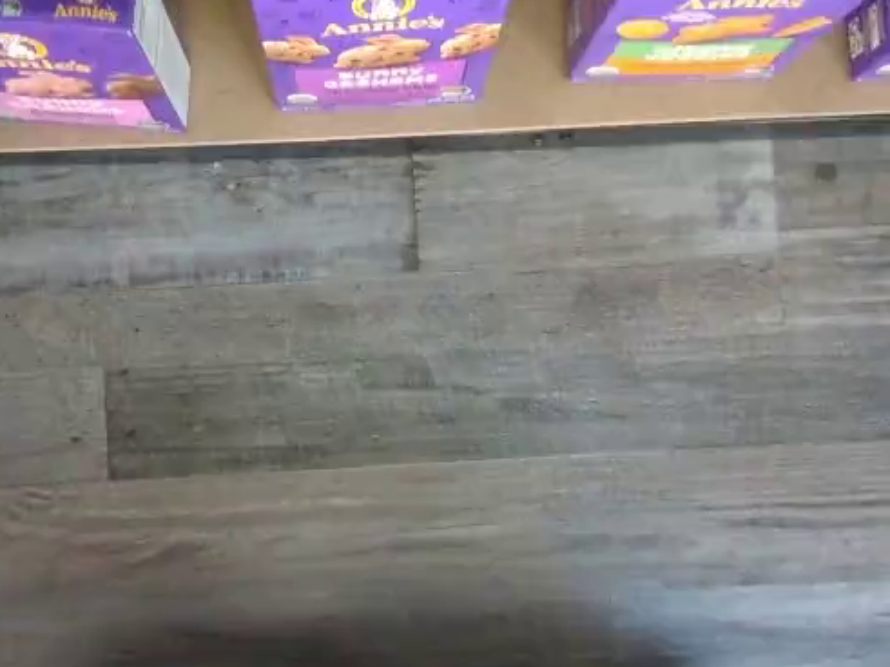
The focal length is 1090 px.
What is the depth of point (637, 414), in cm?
80.5
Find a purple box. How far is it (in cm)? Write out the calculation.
Location: (356, 37)
Edges: (261, 38), (499, 38)
Apparent span = 499 - 261 = 238 px
Real span ≈ 13.8 cm
Depth = focal length · real span / apparent span = 1090 · 13.8 / 238 = 63.2 cm
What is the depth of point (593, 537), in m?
0.80
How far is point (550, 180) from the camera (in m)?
0.82
